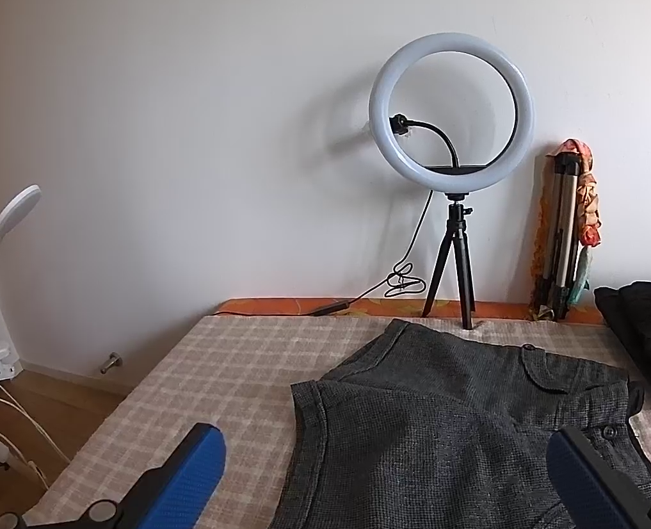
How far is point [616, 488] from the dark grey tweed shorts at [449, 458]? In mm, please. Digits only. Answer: 307
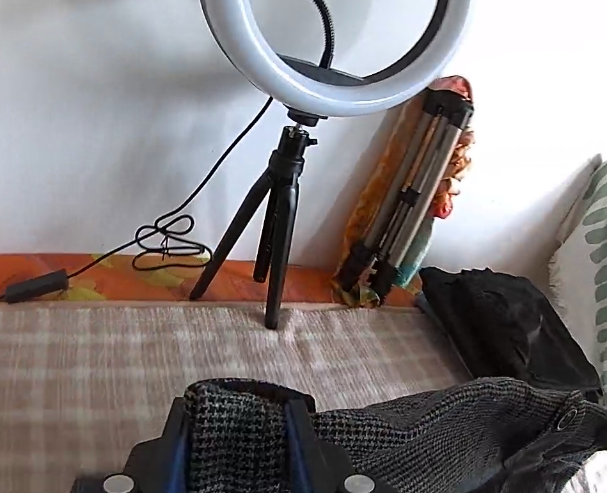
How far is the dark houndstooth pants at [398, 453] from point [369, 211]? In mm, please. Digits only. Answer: 398
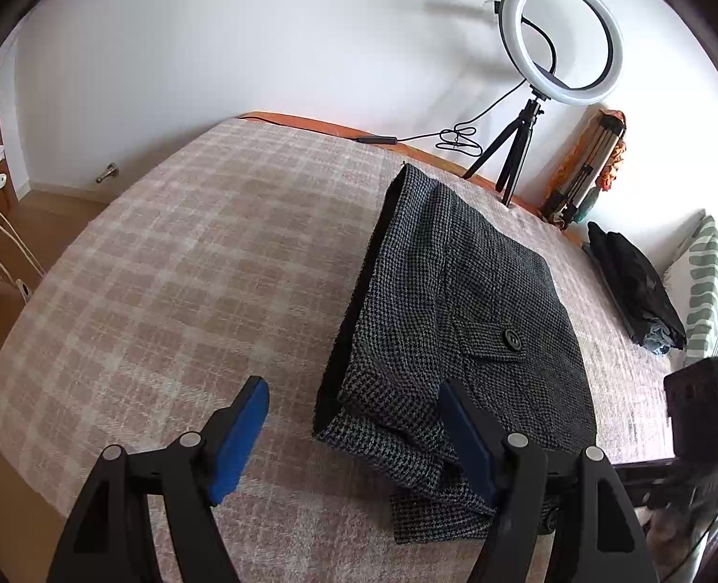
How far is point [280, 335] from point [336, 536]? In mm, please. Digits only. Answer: 123
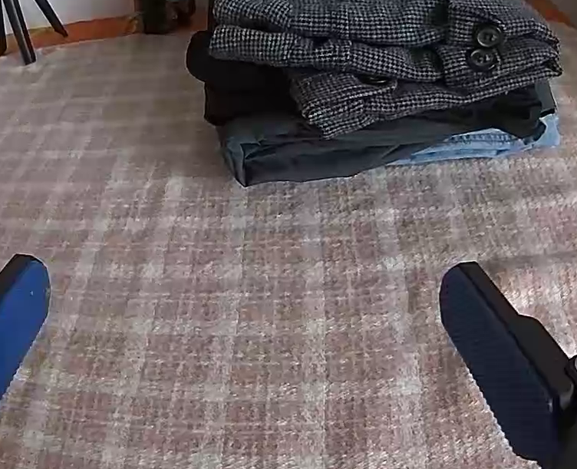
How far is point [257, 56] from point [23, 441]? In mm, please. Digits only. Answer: 253
